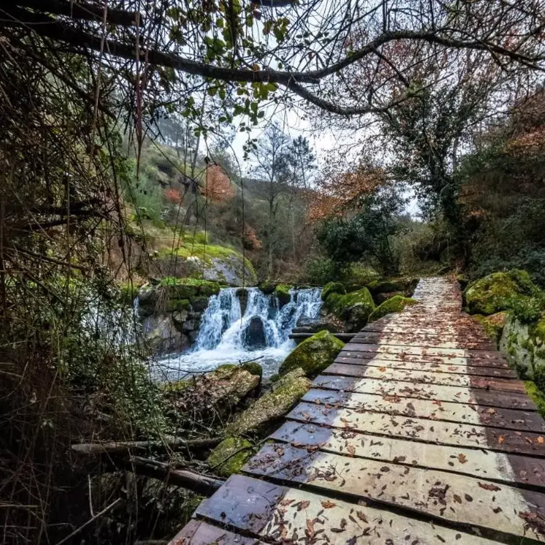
What's the as-the-crow-flies distance from the rusty brown plank @ (x=444, y=458) to the mossy rock @ (x=211, y=392)?

2.20 meters

How far is the rusty brown plank @ (x=444, y=458) from me, looking through this camera?

1.90 meters

Please identify which of the mossy rock @ (x=211, y=392) and the point at (x=121, y=318) is nearest the camera.

the point at (x=121, y=318)

